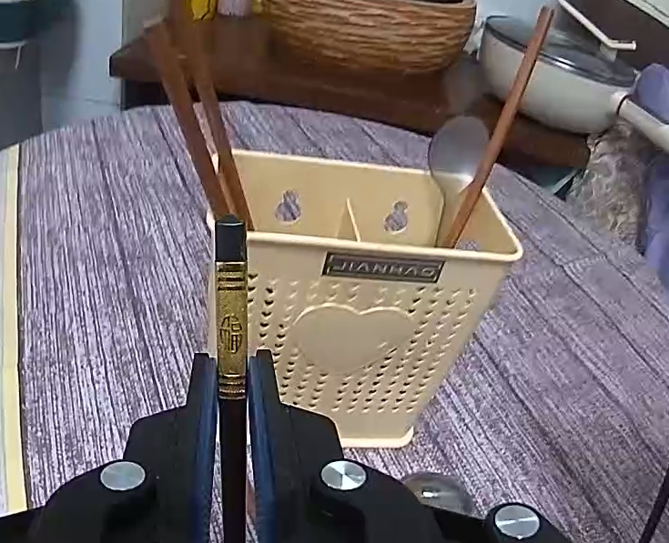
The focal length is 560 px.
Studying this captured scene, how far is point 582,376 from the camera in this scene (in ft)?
1.384

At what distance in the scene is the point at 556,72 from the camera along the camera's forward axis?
765mm

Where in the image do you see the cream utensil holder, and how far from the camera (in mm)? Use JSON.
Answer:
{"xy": [364, 290], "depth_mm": 245}

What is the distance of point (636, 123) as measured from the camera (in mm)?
756

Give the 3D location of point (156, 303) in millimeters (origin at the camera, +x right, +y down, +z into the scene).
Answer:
(-128, 24, 388)

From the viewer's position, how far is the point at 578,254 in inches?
22.31

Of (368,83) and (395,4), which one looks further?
(368,83)

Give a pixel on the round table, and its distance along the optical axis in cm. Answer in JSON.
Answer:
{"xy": [551, 390], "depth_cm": 40.4}

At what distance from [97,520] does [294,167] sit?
230 mm

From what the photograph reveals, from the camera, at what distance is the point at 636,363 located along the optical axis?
44.6 centimetres

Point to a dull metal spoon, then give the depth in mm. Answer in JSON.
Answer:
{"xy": [458, 154], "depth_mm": 281}

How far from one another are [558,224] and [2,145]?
0.852 metres

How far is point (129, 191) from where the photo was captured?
0.485m

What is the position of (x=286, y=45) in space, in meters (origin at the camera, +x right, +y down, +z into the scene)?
(-0.072, -0.377, 0.876)

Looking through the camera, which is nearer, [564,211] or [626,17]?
[564,211]

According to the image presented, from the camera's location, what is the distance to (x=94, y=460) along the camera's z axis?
0.280 meters

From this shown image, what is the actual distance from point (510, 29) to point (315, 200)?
28.39 inches

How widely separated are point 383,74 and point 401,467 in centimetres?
68.3

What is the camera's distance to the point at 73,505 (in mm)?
67

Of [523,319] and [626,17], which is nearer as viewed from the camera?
[523,319]
